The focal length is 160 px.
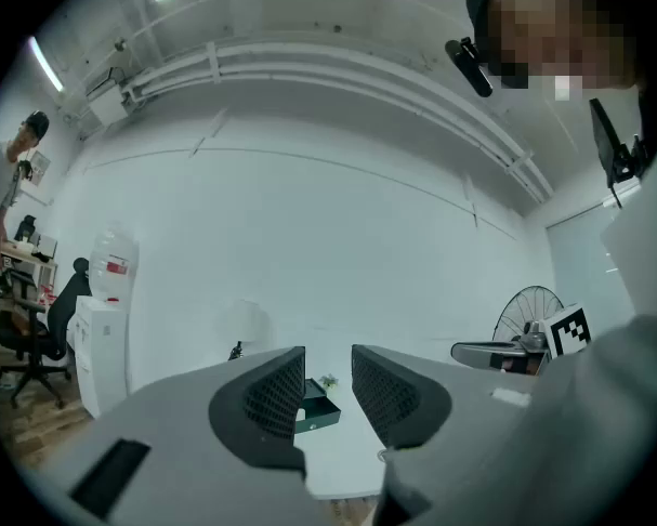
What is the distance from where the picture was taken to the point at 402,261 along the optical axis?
96.9 centimetres

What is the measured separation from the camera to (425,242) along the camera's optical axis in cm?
102.8

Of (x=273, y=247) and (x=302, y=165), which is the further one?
(x=302, y=165)

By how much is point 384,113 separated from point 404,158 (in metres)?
0.795

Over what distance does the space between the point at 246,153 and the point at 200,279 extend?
0.981m

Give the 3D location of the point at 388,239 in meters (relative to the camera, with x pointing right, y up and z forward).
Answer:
(0.378, 0.148, 0.994)

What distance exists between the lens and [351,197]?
1.040m

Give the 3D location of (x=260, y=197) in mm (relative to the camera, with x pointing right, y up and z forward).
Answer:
(-438, 420, 965)

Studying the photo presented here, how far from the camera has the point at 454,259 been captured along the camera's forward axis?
1.027 m

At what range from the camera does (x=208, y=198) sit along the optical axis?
925mm

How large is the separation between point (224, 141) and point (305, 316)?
1538mm

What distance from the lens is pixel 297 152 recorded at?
1.092 metres

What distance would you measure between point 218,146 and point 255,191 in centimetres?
66.9

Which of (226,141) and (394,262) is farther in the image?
(226,141)

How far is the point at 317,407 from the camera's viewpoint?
534 millimetres

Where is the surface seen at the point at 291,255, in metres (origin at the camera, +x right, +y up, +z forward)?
(-0.205, 0.039, 0.898)

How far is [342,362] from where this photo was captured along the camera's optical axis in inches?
31.00

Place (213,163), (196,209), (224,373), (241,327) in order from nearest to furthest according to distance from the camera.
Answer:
(224,373) → (241,327) → (196,209) → (213,163)

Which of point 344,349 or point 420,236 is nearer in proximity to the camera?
point 344,349

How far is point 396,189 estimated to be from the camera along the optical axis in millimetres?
1110

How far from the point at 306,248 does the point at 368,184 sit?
2.148ft

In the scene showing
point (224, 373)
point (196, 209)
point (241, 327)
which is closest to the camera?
point (224, 373)

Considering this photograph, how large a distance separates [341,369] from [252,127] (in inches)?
77.18
